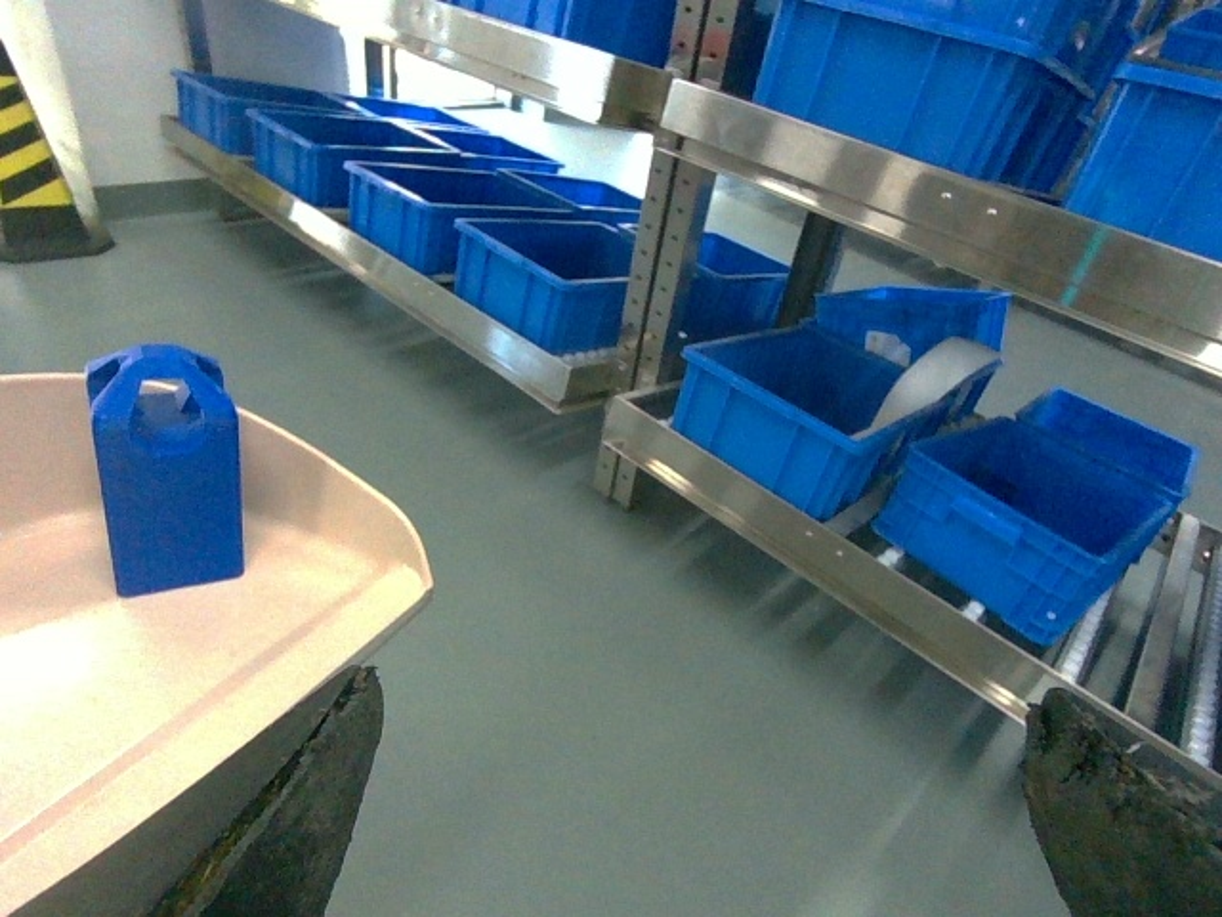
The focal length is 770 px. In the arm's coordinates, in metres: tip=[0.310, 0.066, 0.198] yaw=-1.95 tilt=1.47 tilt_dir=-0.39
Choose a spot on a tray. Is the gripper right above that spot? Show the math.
Tray: at (142, 692)
Spot straight below the gripper: below the picture
Offset right in the picture ≈ -0.152 m
Offset up in the picture ≈ 0.091 m
Picture right, in the arm's axes = (cos(yaw), sin(yaw)) = (cos(-1.95), sin(-1.95)) = (-0.370, -0.929)
Picture up, in the arm's axes = (-sin(yaw), cos(yaw)) = (0.929, -0.370)
Move = offset right * picture right + offset up * picture up = -0.152 * (-0.370, -0.929) + 0.091 * (0.929, -0.370) = (0.141, 0.108) m
Goal = tip + move = (0.310, 0.066) + (0.141, 0.108) = (0.451, 0.174) m
Distance to move = sqrt(0.141^2 + 0.108^2) = 0.178 m
Lined up (within 0.02 m)? 0.178 >= 0.02, so no
